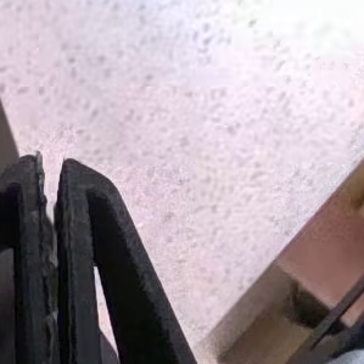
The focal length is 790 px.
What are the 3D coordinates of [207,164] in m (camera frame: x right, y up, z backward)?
(0.011, 0.008, -0.422)

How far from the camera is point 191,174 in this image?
41.5cm

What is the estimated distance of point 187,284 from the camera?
41.6 centimetres

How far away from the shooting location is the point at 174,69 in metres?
0.404

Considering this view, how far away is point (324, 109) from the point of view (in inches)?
18.47

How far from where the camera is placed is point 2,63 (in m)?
0.340

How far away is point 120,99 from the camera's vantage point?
0.385 meters

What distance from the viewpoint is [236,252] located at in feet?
1.428

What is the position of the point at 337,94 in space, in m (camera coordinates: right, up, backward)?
(0.080, 0.047, -0.474)

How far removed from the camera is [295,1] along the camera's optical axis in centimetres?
44.9

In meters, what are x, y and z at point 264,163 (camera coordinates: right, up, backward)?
(0.040, 0.009, -0.445)

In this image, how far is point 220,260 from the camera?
1.409 feet
